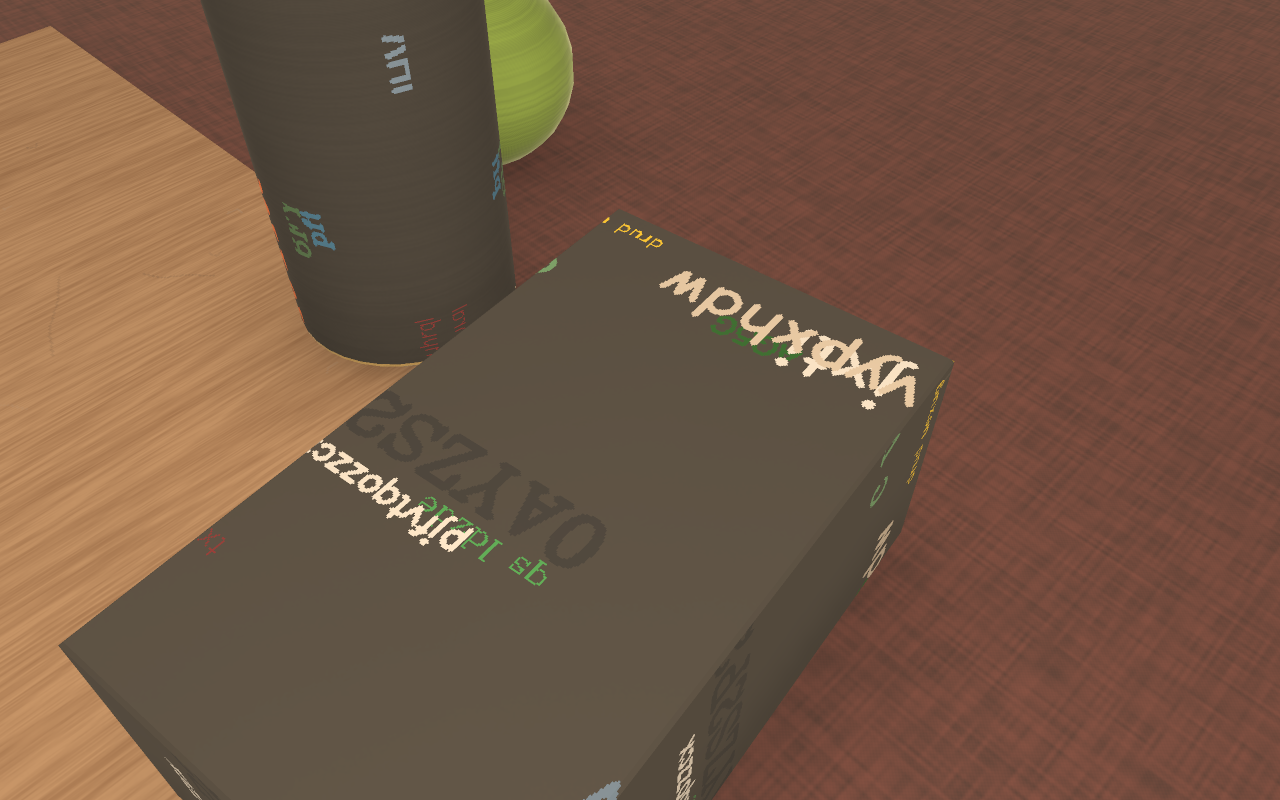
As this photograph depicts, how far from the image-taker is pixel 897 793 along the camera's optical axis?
0.216 meters

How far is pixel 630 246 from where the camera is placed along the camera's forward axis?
24.1 cm

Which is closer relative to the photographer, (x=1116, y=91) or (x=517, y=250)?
(x=517, y=250)

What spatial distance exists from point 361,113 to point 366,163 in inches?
0.53

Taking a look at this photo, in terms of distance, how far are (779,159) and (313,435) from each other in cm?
19.9

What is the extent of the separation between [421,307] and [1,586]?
12.3 centimetres

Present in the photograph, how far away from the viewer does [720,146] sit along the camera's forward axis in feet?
1.268

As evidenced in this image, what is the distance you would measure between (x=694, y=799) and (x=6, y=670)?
6.29 inches

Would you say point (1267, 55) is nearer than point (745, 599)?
No

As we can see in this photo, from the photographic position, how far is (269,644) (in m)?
0.168

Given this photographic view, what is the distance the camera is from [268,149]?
250 mm

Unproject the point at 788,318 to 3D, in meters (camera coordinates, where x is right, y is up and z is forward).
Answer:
(0.032, 0.018, 0.224)

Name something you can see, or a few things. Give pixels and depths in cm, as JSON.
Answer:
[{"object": "box", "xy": [539, 549], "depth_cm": 18.1}]

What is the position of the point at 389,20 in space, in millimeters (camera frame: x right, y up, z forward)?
(-55, 83, 225)

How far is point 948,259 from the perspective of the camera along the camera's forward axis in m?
0.340

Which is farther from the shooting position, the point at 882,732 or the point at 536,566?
the point at 882,732

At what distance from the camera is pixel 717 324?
22.2 centimetres

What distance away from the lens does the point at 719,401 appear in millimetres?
206
